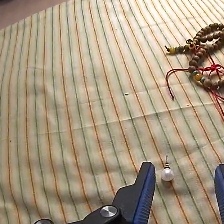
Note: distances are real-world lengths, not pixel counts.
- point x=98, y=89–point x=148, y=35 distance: 81 mm
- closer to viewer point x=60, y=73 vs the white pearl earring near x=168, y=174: The white pearl earring near x=168, y=174
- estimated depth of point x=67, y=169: 151 mm
